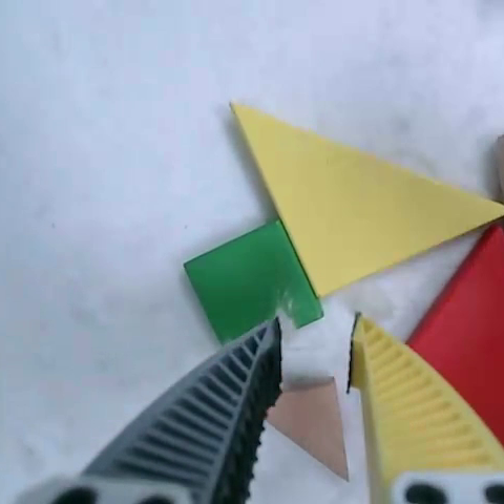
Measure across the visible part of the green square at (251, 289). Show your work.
Actual span ~ 3.6 cm
Edges: (205, 312), (301, 265)
Span in pixels = sqrt((301 - 205)**2 + (312 - 265)**2) = 107 px
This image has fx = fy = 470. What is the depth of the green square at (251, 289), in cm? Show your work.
Depth = focal length * actual span / span in pixels = 470 * 3.6 / 107 = 15.8 cm
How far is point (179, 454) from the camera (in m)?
0.084
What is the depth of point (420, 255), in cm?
16.3
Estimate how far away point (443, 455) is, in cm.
8.7
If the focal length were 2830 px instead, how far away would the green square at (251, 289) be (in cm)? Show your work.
Depth = focal length * actual span / span in pixels = 2830 * 3.6 / 107 = 95.2 cm
